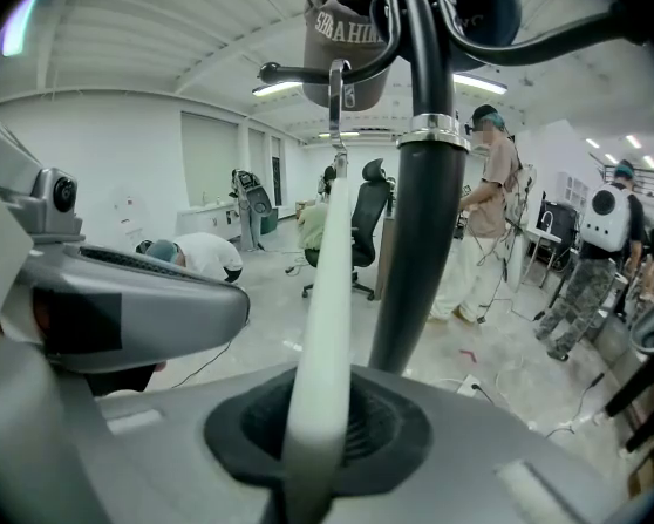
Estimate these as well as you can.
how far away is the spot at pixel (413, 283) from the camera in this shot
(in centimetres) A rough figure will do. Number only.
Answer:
14
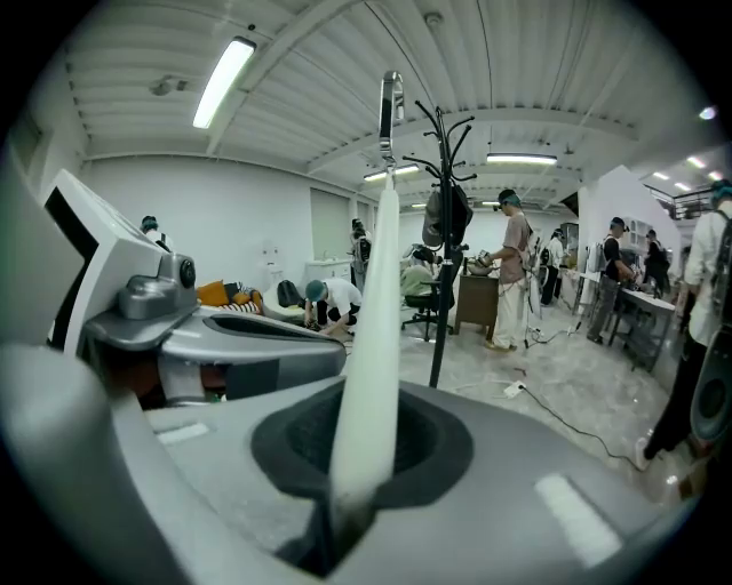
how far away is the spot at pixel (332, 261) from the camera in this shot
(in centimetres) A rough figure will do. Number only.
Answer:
380
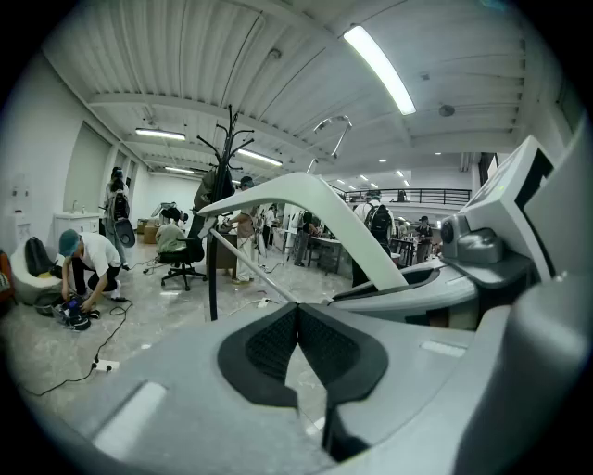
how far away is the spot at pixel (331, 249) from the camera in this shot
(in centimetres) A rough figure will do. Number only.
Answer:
349
